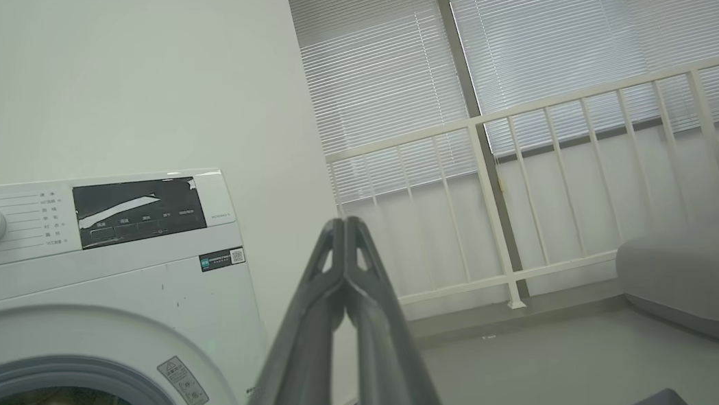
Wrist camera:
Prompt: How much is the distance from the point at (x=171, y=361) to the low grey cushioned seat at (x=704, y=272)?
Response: 153.7 cm or so.

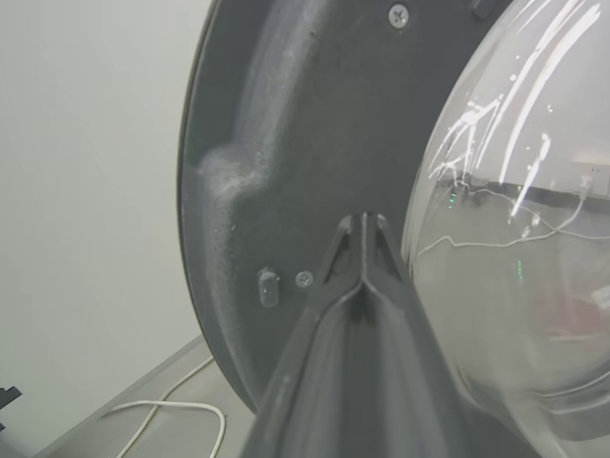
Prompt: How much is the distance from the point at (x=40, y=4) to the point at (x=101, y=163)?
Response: 24.9 cm or so.

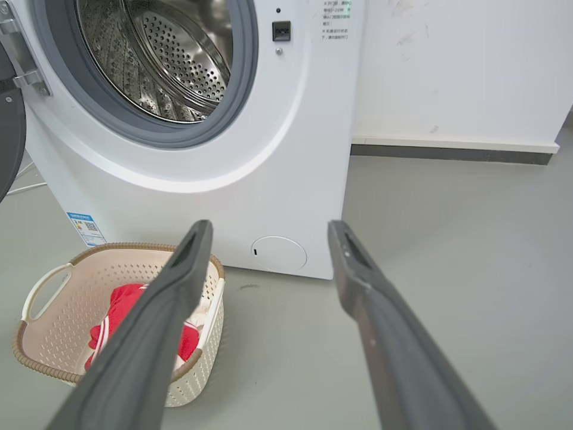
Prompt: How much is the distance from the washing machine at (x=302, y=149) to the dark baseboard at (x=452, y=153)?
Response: 78.3 cm or so.

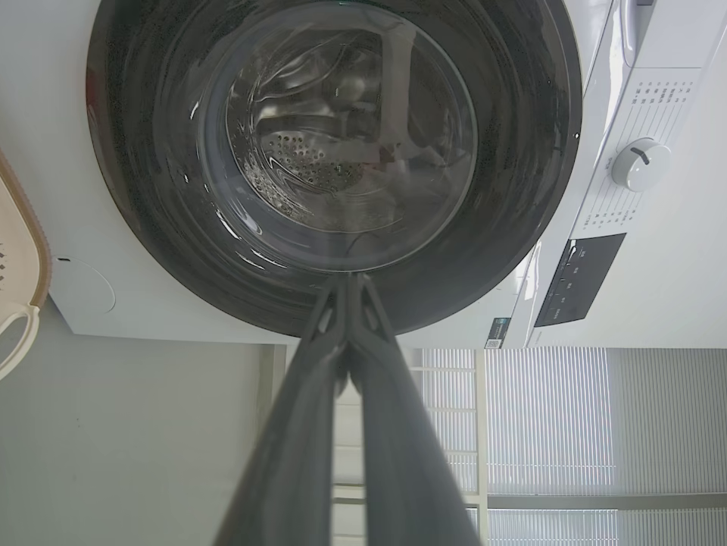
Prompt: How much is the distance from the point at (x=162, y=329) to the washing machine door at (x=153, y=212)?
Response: 24.7 cm or so.

